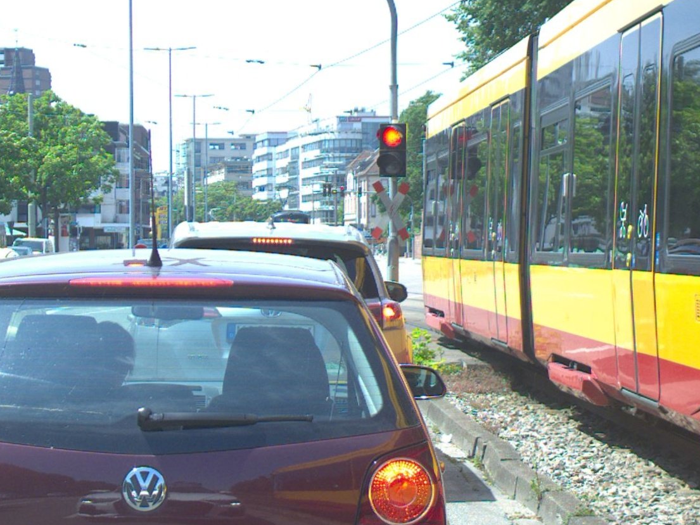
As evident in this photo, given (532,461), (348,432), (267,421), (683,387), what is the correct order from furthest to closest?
1. (532,461)
2. (683,387)
3. (348,432)
4. (267,421)

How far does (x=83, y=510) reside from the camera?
516cm

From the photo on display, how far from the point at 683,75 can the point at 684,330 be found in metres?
1.56

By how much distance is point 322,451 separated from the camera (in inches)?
206

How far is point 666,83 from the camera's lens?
13.7 m

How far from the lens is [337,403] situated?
545 centimetres

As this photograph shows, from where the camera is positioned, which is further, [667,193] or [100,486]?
[667,193]

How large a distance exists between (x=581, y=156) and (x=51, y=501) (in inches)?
489

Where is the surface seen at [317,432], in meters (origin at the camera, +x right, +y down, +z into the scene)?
(-0.10, 0.50, 6.44)

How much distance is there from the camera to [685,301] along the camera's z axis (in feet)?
42.2

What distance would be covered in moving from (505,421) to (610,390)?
1997 millimetres

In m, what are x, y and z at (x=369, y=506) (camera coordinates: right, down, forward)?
(0.05, 0.58, 5.25)

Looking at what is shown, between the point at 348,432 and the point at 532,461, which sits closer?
the point at 348,432

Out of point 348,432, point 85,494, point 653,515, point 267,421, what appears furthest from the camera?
point 653,515

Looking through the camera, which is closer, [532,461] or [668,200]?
[668,200]

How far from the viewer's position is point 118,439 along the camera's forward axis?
524cm

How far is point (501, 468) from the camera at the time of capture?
15.1 m

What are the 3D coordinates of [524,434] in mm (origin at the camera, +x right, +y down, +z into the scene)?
(1343, 1311, 16790)

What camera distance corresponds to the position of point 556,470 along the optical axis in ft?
47.9

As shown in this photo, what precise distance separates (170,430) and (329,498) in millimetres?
622

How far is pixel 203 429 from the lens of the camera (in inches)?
219

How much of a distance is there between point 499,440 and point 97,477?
34.9 feet

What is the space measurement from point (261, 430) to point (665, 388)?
8.03 metres
